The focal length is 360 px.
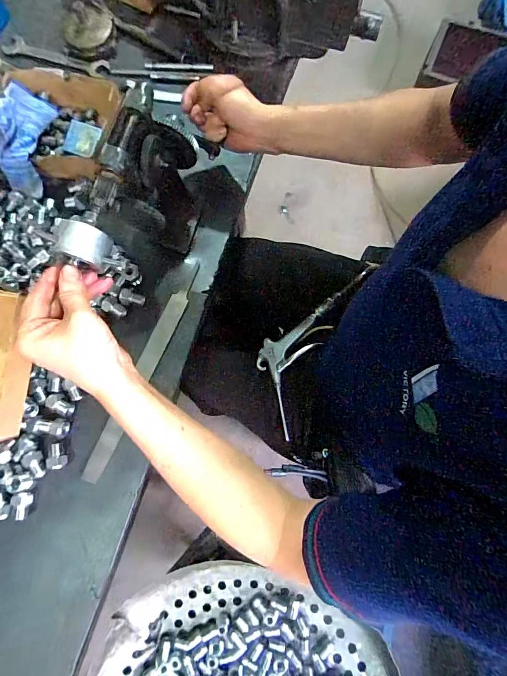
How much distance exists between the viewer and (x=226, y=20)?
53.2 centimetres

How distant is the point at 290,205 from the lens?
1191 mm

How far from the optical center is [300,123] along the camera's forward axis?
17.34 inches

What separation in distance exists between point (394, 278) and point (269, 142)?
0.854 ft

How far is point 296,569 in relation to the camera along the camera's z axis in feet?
0.92

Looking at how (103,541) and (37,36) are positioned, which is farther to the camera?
(37,36)

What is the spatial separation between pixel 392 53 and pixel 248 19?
1394mm

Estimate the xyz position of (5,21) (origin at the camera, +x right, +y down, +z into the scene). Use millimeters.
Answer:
(-401, -510, 586)

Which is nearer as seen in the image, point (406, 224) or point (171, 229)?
point (171, 229)

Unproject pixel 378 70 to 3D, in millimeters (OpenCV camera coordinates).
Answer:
(549, -1171, 1589)

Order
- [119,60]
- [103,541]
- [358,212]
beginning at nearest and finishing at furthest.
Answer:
[103,541]
[119,60]
[358,212]

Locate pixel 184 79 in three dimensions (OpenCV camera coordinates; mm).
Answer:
(-109, -407, 572)

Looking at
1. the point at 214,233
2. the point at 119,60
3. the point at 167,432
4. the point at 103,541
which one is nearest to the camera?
the point at 167,432

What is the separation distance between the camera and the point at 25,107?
496mm

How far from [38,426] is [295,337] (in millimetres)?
383

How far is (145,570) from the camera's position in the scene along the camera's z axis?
0.95 meters

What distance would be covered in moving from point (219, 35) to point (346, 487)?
0.69m

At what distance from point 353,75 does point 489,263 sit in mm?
1788

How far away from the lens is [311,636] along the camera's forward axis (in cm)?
43.3

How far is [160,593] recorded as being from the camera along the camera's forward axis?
44.7cm

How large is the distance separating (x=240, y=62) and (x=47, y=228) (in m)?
0.40

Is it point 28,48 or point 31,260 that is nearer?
point 31,260

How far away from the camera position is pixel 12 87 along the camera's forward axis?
49.6 centimetres
